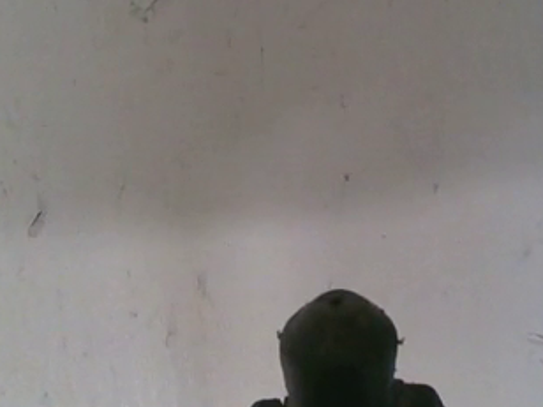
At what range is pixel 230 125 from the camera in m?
0.149

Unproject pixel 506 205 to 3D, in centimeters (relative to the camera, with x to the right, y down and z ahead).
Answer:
(5.9, 0.0, 16.7)

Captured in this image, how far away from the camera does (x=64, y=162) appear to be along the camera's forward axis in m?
0.142

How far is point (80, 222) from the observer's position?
5.66 inches

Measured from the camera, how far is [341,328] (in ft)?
0.261

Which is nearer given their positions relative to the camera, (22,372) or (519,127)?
(22,372)

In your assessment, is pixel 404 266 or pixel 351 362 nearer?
pixel 351 362

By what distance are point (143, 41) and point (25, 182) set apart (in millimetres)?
37

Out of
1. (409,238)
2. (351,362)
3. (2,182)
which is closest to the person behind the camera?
(351,362)

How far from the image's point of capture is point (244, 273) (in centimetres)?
15.3

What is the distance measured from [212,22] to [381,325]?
8.7 centimetres

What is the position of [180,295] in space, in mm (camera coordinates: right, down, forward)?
(-19, 20, 150)

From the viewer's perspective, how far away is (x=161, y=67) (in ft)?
0.474

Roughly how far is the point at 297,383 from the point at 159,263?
74 millimetres

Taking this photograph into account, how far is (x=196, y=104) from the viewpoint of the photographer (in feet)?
0.482

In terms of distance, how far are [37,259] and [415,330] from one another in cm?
8.7

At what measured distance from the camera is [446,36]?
15.9cm

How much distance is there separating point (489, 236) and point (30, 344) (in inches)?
4.23

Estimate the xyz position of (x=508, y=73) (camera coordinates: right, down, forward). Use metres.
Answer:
(0.058, -0.032, 0.164)

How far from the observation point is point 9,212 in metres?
0.141

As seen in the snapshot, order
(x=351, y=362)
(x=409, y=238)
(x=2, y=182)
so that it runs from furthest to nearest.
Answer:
(x=409, y=238), (x=2, y=182), (x=351, y=362)

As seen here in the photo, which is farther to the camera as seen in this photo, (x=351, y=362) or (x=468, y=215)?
(x=468, y=215)
